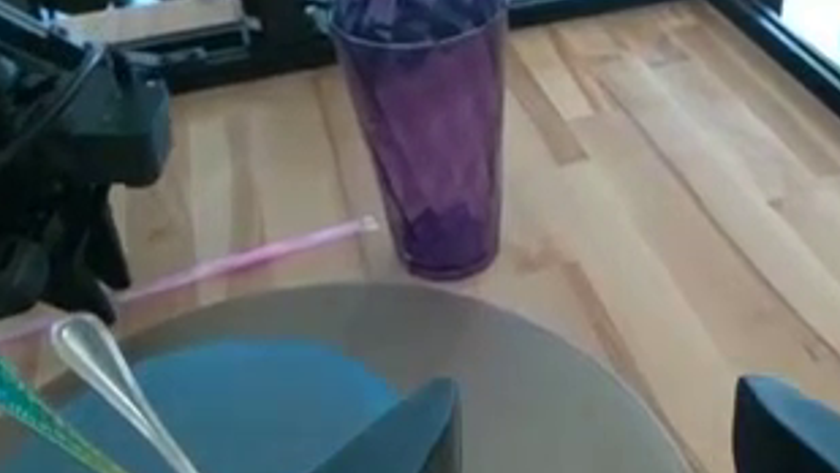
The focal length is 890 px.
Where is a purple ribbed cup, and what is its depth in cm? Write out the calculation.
Position in the image: (420, 20)
Edges: (359, 121), (500, 126)
Span in the image = √((500 - 359)² + (126 - 121)²) = 141 px
Actual span ≈ 7.2 cm
Depth = focal length × actual span / span in the image = 890 × 7.2 / 141 = 45.4 cm
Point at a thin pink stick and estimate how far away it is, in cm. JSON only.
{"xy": [324, 237], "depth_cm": 55.6}
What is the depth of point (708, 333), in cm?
47.8
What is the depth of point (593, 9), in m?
0.766
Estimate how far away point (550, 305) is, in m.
0.500
